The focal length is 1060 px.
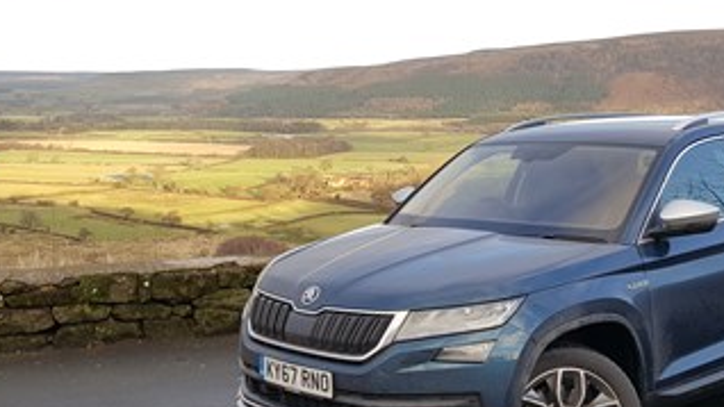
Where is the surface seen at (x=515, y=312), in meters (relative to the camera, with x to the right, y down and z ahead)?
(0.64, 0.46, 4.50)

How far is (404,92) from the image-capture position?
4736 cm

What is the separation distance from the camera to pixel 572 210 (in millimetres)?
5353

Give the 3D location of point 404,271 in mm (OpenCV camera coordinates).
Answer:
(184, 303, 4734)

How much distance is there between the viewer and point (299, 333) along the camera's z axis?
15.7ft

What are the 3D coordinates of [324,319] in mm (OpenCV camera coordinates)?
(-168, 511, 4676)

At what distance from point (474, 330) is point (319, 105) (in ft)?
138

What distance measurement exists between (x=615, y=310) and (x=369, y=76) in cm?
5024

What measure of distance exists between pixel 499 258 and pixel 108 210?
58.6 feet

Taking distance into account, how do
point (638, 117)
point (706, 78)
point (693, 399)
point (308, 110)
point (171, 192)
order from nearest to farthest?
point (693, 399) → point (638, 117) → point (171, 192) → point (706, 78) → point (308, 110)

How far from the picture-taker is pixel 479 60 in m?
53.0

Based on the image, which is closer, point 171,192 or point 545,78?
point 171,192

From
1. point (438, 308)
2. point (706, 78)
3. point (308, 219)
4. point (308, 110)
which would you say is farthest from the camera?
point (308, 110)

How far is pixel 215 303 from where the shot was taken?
26.7 ft

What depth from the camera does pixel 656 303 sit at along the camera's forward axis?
502 centimetres

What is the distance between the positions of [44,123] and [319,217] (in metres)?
39.3

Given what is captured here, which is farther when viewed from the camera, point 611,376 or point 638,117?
point 638,117

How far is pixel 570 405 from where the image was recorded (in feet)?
15.5

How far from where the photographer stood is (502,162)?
6047 mm

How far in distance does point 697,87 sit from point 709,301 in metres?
32.9

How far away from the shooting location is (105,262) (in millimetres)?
8310

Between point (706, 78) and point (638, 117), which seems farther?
point (706, 78)

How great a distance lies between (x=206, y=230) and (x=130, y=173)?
14.8 metres
